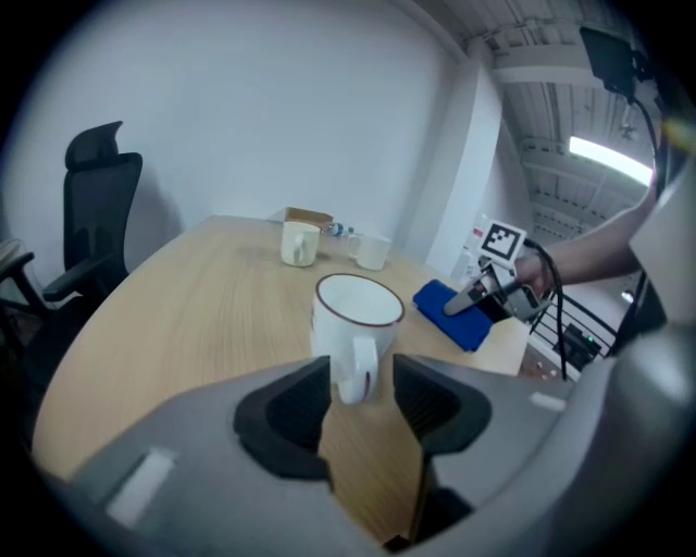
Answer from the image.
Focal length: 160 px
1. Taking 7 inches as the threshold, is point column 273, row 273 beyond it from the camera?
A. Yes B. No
A. Yes
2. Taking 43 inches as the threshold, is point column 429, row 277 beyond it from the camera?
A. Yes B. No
B. No
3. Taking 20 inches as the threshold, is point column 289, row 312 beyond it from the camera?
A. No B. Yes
A. No
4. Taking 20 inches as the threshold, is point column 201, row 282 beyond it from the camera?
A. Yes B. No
B. No
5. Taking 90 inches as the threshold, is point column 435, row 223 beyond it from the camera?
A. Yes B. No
B. No
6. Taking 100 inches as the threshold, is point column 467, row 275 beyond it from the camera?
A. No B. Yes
A. No
